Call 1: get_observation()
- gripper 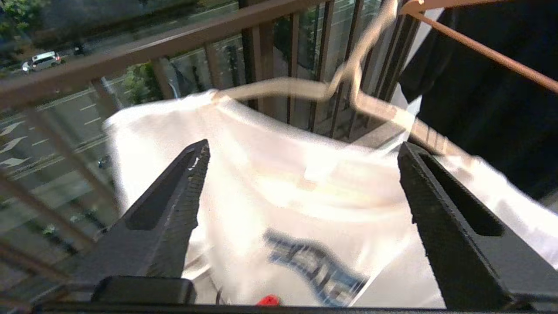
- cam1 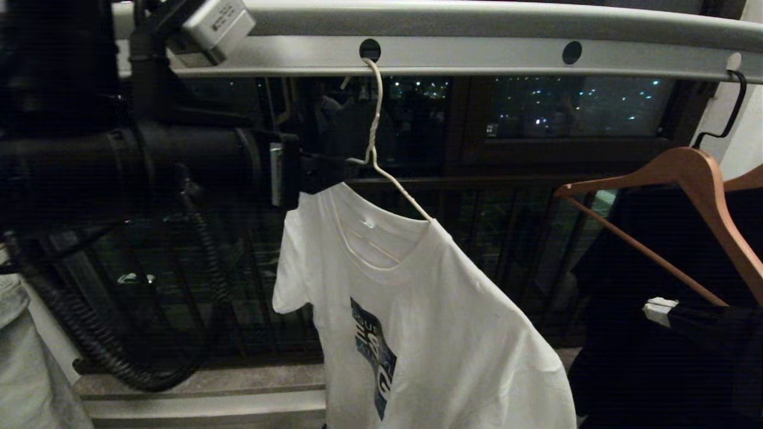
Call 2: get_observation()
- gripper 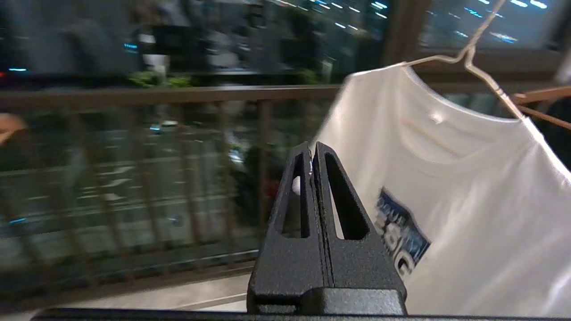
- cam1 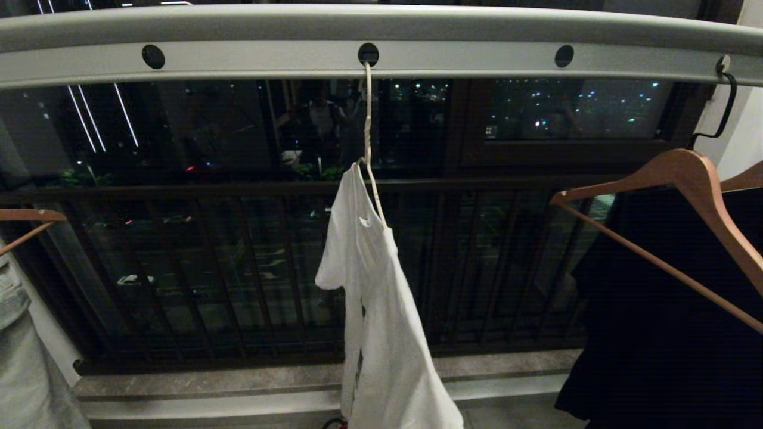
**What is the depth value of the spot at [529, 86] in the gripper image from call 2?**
106.5 centimetres

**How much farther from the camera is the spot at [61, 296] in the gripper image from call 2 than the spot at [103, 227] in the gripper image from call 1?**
20.8 centimetres

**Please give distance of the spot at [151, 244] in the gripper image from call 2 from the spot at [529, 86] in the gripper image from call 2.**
151.8 centimetres

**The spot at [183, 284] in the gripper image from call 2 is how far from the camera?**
116.7 centimetres

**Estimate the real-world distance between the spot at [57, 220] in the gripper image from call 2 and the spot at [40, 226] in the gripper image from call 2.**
5.7 centimetres

